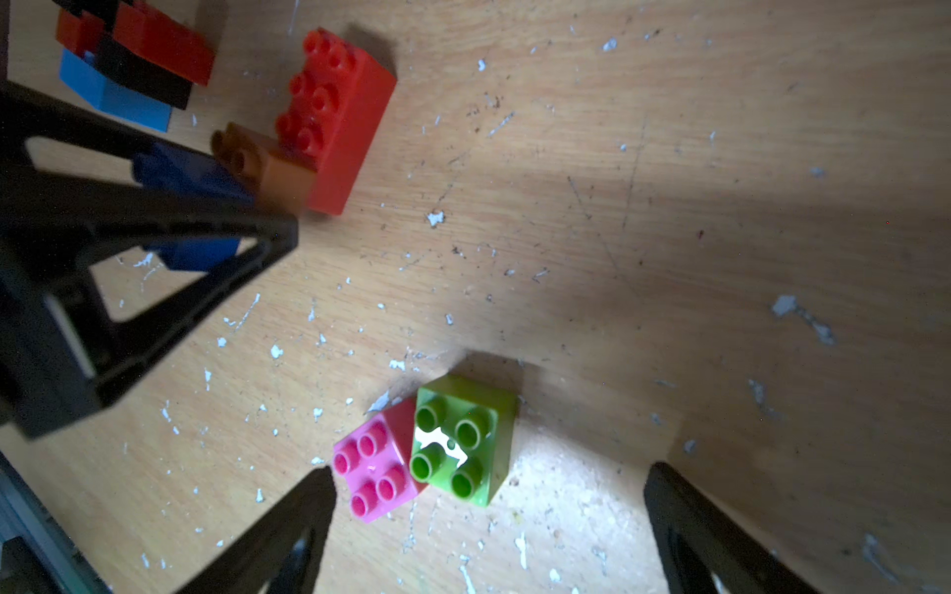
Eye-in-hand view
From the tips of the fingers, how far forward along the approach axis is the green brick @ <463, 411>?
21 mm or so.

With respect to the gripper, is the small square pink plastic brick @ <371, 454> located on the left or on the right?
Should be left.

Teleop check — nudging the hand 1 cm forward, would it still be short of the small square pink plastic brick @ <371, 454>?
yes

